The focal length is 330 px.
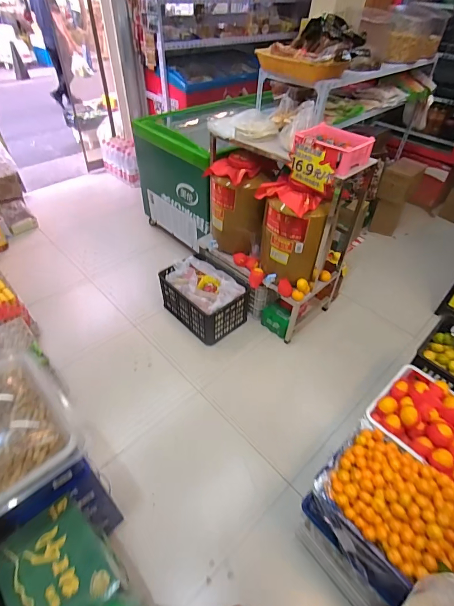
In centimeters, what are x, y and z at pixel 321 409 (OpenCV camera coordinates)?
(48.4, 54.1, 170.3)

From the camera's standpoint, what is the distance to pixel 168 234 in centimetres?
261.8

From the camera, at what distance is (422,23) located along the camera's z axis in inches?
67.89

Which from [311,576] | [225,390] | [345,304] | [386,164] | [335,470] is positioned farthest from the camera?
[386,164]

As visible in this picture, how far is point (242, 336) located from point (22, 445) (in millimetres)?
1308

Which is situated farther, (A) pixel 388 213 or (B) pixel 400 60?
(A) pixel 388 213

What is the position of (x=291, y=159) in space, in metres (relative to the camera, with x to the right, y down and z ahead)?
(0.278, -0.615, 1.435)

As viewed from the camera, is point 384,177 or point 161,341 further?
point 384,177

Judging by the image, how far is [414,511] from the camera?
93.1cm

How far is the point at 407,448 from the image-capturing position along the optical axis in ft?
3.564

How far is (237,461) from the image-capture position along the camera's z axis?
142.2 cm

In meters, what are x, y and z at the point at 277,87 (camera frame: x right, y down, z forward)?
(0.268, -1.141, 1.765)

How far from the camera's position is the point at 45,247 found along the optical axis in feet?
8.127

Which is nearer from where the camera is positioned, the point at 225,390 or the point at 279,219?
the point at 279,219

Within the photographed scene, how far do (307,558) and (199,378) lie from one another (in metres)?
0.861

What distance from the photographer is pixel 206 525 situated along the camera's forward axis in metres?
1.285

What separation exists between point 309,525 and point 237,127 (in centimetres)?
167.0

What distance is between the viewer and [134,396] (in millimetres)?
1640

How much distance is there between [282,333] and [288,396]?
0.344 meters

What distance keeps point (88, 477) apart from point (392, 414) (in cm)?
99.8

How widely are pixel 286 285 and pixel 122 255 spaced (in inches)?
52.60

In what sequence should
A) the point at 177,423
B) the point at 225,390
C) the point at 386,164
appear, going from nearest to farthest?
the point at 177,423
the point at 225,390
the point at 386,164

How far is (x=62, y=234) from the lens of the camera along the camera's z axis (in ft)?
8.545
